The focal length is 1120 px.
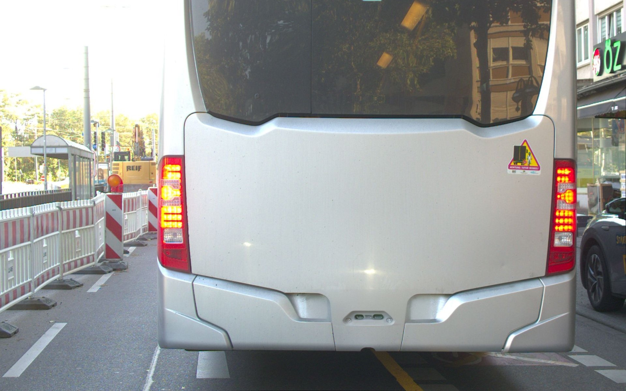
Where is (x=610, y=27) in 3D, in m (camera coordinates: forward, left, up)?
(33.98, -9.12, 4.97)

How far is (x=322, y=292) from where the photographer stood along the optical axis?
6.50 metres

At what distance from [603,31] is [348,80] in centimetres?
2929

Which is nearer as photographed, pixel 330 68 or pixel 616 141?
pixel 330 68

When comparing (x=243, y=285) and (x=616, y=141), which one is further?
(x=616, y=141)

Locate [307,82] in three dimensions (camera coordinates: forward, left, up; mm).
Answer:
(6419, 17, 623)

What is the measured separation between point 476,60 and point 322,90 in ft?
2.99

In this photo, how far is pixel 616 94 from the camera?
26.4 meters

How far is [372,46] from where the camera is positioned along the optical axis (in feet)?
21.1

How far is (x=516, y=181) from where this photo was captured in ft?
21.3

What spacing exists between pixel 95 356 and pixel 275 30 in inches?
152

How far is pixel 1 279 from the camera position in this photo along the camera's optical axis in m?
10.5

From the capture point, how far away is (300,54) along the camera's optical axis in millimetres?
6411

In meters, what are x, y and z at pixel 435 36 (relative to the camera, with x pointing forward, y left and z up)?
(6.49, -0.72, 0.90)

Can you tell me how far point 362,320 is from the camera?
6439 mm

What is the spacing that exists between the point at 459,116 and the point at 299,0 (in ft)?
3.75

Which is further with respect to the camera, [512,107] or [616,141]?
[616,141]

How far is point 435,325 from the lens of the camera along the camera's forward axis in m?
6.50

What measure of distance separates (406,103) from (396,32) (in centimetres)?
41

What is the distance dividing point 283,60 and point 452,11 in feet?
3.33

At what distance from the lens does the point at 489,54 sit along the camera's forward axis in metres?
6.46
